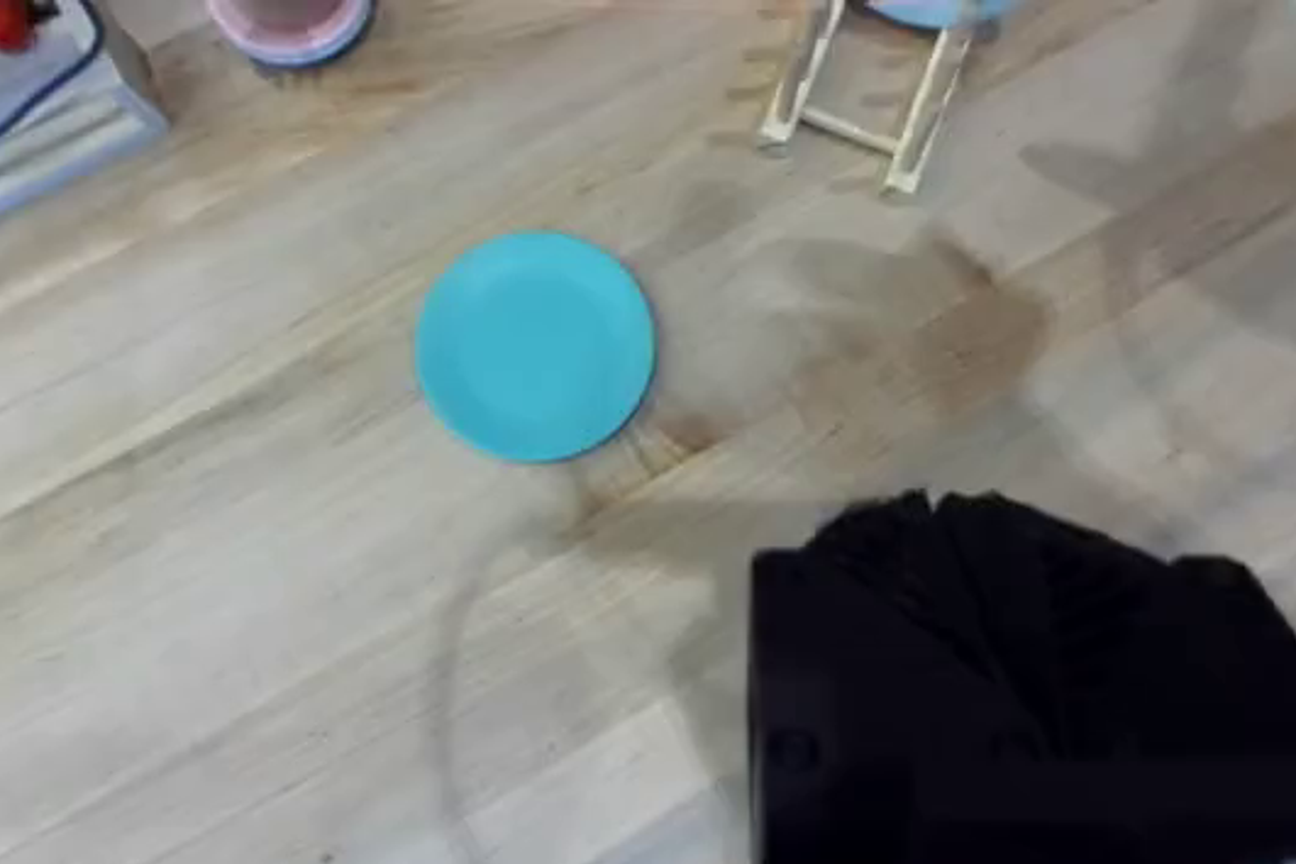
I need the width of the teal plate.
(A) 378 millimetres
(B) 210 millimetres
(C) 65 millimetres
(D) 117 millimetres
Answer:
(D)
